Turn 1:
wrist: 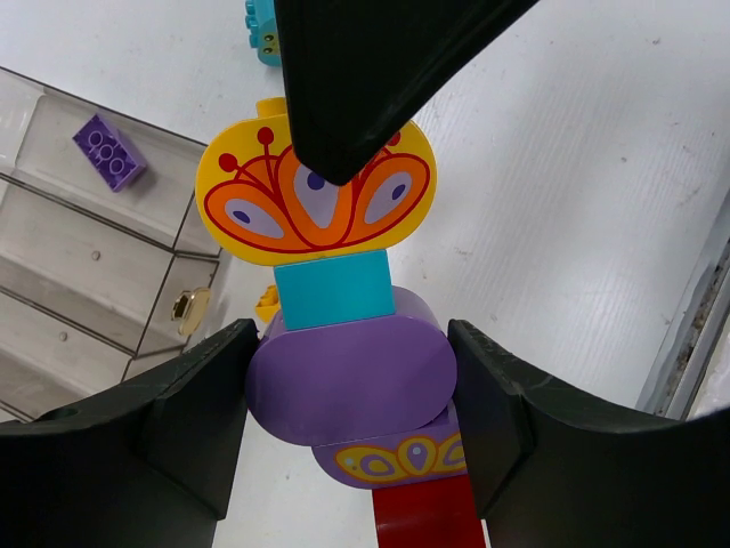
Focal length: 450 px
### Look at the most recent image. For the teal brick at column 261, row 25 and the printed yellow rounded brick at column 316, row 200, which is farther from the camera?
The teal brick.

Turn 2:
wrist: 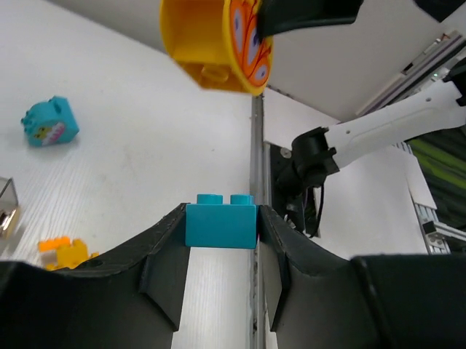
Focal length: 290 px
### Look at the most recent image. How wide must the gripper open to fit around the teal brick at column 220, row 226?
3.1 centimetres.

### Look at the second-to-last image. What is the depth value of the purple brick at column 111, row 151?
36.8 centimetres.

